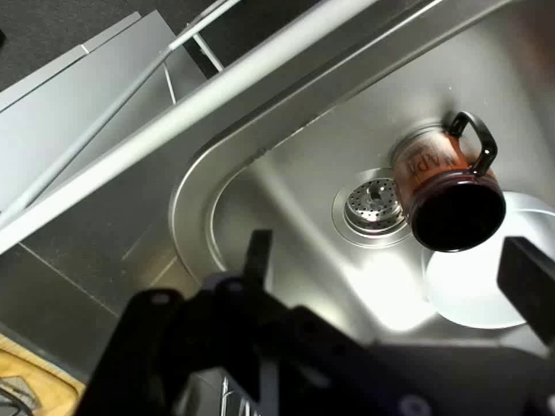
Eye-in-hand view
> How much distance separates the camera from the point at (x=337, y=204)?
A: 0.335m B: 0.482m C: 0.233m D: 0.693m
B
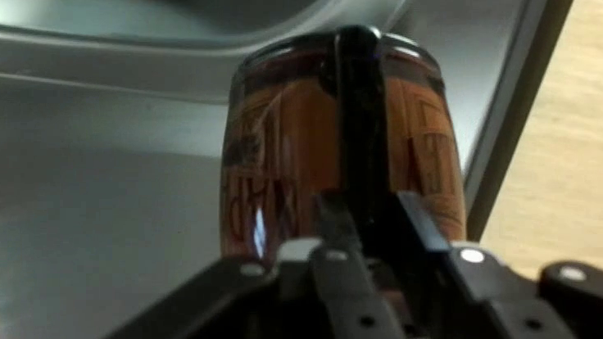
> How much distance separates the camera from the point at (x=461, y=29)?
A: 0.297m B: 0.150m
A
